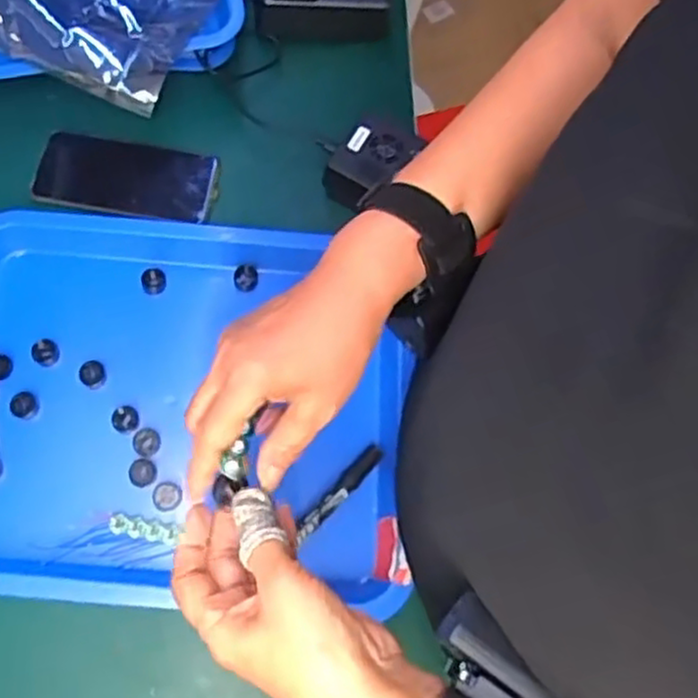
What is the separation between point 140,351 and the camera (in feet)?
1.93

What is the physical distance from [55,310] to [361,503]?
299mm

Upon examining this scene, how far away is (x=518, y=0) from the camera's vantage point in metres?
1.75

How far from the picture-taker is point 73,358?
573 millimetres

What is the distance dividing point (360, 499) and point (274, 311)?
0.22 meters

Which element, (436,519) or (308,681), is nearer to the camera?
(308,681)

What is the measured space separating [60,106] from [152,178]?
0.12m

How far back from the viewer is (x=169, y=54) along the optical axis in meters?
0.60

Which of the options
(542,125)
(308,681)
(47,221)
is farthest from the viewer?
(47,221)

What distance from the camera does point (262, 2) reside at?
651 millimetres

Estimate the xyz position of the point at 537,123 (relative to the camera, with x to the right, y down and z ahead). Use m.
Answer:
(0.099, -0.120, 0.385)

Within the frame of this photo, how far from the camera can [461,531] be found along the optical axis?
1.199 ft

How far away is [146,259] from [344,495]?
258 mm

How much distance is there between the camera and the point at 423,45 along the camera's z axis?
5.397 ft

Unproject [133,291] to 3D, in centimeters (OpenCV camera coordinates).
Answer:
(-18.9, -5.1, 60.6)

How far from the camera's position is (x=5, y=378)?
0.55 metres

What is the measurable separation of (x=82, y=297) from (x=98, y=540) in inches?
7.92

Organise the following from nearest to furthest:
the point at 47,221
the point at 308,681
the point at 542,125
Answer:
1. the point at 308,681
2. the point at 542,125
3. the point at 47,221

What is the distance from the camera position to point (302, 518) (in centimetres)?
55.4

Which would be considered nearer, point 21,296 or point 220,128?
point 21,296

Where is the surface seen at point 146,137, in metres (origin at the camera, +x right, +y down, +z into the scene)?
(-0.191, -0.200, 0.641)

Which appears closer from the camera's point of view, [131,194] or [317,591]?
[317,591]
